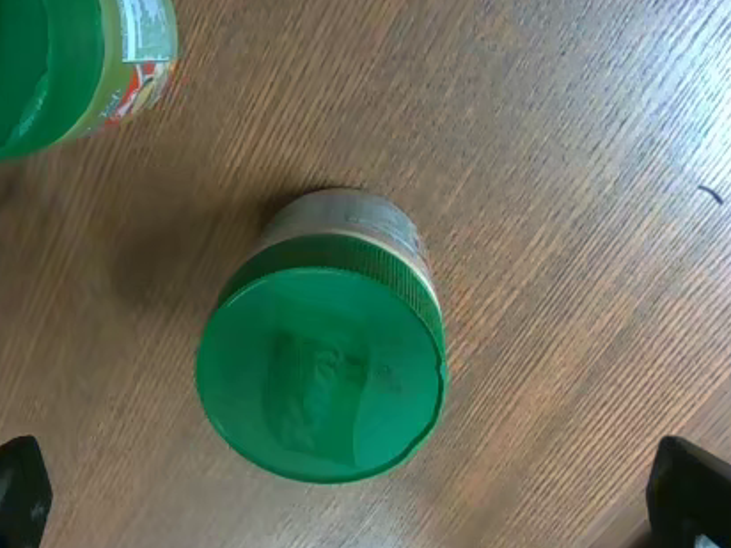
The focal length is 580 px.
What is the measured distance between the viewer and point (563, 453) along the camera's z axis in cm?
25.7

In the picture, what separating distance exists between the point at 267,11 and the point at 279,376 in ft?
0.409

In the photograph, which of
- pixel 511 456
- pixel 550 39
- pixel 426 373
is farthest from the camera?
pixel 511 456

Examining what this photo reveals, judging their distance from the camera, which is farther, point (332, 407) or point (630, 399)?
point (630, 399)

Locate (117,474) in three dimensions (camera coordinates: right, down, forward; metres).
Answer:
(-0.117, 0.094, 0.270)

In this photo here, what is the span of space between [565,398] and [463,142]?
4.63 inches

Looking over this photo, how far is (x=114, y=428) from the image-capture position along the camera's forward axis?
0.260 metres

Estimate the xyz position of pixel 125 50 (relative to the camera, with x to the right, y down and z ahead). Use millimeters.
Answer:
(-64, -60, 150)

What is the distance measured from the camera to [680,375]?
0.788ft

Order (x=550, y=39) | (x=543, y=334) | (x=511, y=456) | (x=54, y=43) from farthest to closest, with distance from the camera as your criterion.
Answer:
(x=511, y=456), (x=543, y=334), (x=550, y=39), (x=54, y=43)

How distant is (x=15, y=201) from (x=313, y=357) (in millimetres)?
153

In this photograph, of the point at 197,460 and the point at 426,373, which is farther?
the point at 197,460

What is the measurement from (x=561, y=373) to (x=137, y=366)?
0.590 feet

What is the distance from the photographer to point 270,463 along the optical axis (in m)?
0.159

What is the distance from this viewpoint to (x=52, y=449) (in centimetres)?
26.6

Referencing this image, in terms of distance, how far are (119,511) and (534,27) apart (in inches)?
10.99

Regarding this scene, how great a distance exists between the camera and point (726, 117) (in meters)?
0.201

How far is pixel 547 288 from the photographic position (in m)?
0.227

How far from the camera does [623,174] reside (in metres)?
0.210

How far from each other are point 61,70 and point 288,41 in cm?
8.8

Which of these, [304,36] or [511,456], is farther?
[511,456]

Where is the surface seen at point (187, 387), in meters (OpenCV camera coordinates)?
(-0.078, 0.049, 0.251)

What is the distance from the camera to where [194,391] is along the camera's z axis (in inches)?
9.89
